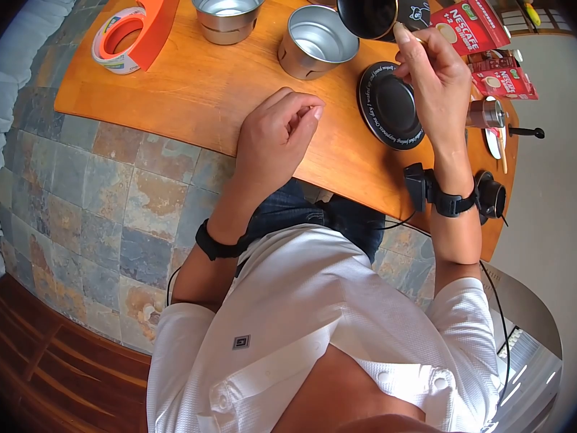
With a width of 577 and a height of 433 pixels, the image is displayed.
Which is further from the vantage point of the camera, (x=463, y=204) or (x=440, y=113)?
(x=463, y=204)

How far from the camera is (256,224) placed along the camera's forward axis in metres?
0.50

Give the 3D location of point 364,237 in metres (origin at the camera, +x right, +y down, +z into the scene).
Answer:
(0.194, 0.053, 0.543)

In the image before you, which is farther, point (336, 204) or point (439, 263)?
point (336, 204)

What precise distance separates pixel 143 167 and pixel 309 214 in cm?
86.4

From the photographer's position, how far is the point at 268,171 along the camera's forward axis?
0.22 m

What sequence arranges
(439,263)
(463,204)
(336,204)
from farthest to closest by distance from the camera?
1. (336,204)
2. (439,263)
3. (463,204)

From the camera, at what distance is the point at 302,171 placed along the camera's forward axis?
289 mm

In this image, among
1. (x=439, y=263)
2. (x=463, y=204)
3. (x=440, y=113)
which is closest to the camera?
(x=440, y=113)

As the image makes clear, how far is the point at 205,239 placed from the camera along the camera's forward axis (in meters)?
0.27

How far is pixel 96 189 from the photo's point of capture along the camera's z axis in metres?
0.83

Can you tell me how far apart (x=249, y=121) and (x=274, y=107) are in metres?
0.03

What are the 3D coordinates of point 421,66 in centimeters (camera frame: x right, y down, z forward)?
(11.2, -12.7, 12.7)

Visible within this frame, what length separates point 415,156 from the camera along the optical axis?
31.4cm

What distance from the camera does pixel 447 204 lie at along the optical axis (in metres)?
0.21

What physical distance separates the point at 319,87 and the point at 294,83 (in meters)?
0.03

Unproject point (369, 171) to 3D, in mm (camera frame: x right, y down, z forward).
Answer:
(122, -67, 310)

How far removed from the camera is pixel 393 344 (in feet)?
0.57

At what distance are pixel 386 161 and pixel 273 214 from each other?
280 millimetres

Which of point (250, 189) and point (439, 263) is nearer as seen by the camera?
point (250, 189)

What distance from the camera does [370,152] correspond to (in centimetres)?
30.3

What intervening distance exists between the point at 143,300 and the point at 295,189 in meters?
1.18

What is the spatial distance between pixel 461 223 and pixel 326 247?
233 millimetres
